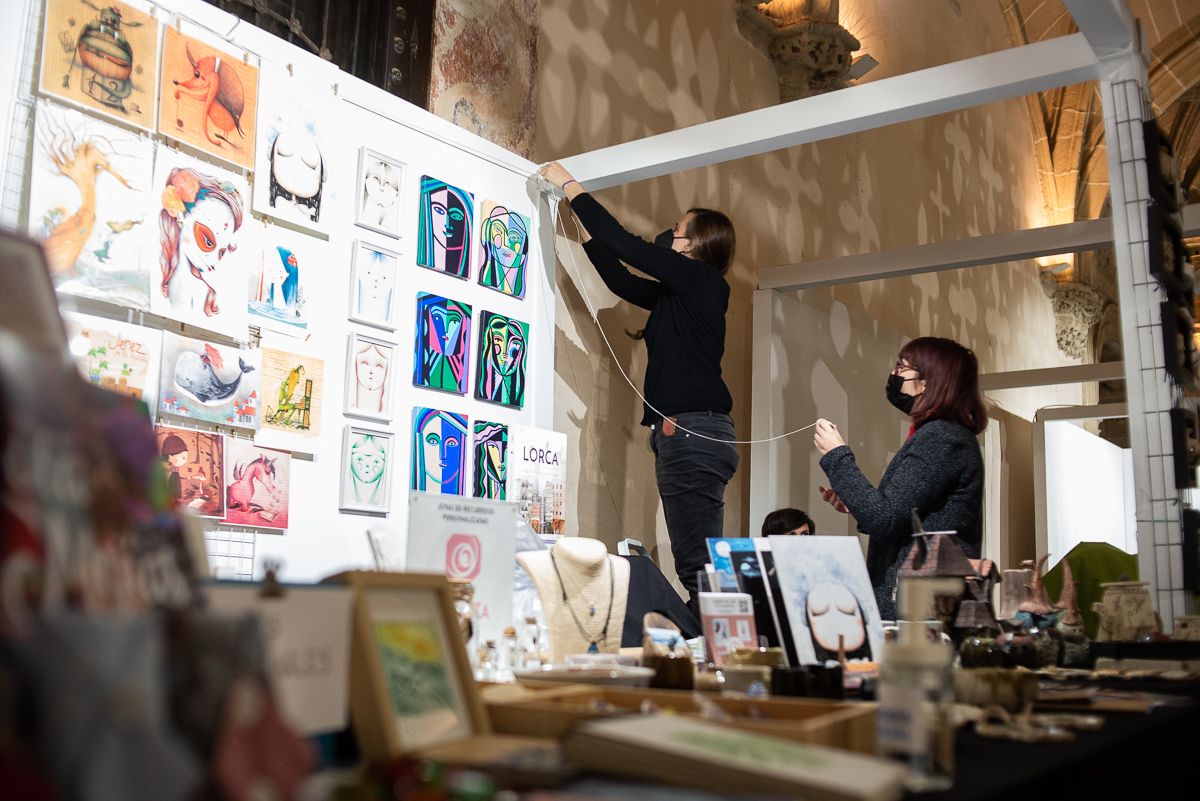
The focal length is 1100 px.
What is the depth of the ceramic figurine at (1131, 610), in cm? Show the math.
Endpoints: (1094, 610), (1155, 610)
True size: about 17.0 cm
Size in pixels = 1155 - 1094 = 61 px
Depth = focal length * true size / size in pixels = 1100 * 17.0 / 61 = 306.6 cm
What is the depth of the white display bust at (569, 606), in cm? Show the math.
Endpoints: (564, 536), (564, 660)
True size: about 24.9 cm
Size in pixels = 660 - 536 = 124 px
Depth = focal length * true size / size in pixels = 1100 * 24.9 / 124 = 220.9 cm
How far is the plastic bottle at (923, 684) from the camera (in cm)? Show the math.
Endpoints: (919, 579), (915, 791)
True size: about 21.1 cm
Size in pixels = sqrt((919 - 915)^2 + (791 - 579)^2) = 212 px
Depth = focal length * true size / size in pixels = 1100 * 21.1 / 212 = 109.5 cm
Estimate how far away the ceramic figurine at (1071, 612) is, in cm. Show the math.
Endpoints: (1066, 557), (1078, 666)
True size: about 28.2 cm
Size in pixels = sqrt((1078 - 1066)^2 + (666 - 557)^2) = 110 px
Depth = focal length * true size / size in pixels = 1100 * 28.2 / 110 = 282.0 cm
